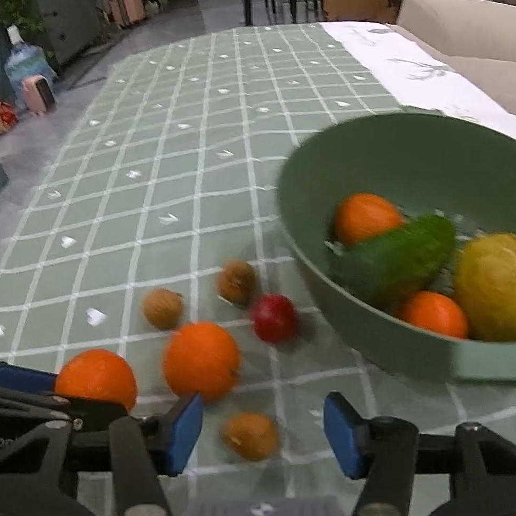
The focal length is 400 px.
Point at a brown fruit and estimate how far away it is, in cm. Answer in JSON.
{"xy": [250, 433], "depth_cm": 18.7}
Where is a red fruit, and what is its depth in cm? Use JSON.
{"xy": [273, 315], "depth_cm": 22.7}
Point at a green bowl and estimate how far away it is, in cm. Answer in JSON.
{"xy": [427, 162], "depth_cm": 26.7}
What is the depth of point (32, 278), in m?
0.309
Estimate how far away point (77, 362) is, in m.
0.183
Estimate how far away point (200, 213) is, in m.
0.327
